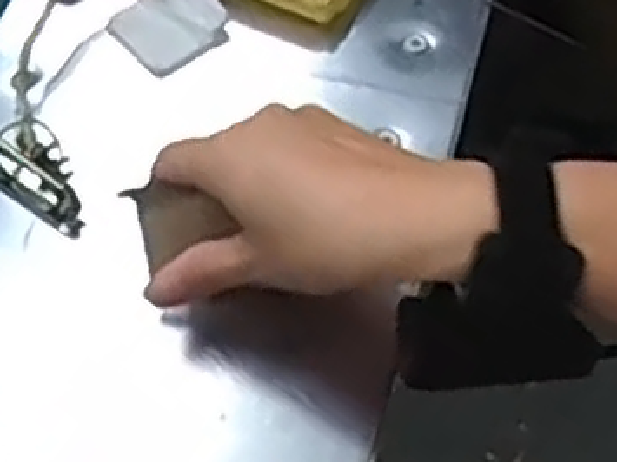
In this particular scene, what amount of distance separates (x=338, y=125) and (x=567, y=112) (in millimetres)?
930

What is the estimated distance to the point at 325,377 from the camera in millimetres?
493

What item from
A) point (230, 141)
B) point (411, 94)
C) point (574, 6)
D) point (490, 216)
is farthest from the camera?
point (574, 6)

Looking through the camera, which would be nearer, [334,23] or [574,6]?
[334,23]

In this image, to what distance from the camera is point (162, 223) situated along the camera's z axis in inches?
18.71

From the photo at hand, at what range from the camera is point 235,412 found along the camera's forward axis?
1.552ft

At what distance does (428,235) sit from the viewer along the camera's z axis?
403 millimetres

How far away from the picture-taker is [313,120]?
44.1 centimetres

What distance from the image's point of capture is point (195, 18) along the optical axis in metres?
0.58

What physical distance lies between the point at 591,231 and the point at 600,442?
861 millimetres

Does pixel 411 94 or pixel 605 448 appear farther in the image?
pixel 605 448

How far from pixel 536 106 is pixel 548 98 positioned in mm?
19

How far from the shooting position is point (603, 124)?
4.361 ft

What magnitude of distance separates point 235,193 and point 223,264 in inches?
1.25

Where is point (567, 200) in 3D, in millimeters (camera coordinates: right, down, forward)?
(86, -10, 400)

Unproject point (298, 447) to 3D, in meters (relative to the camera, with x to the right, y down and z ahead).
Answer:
(-0.004, 0.084, 0.460)

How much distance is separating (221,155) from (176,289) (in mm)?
59

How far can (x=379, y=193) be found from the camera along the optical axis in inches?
16.25

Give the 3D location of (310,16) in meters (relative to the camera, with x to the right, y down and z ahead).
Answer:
(0.001, -0.107, 0.586)

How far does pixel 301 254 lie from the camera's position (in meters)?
0.42

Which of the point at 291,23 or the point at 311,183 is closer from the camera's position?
the point at 311,183

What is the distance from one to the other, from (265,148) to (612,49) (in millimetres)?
862

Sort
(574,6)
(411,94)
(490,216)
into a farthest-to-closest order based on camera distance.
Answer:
1. (574,6)
2. (411,94)
3. (490,216)
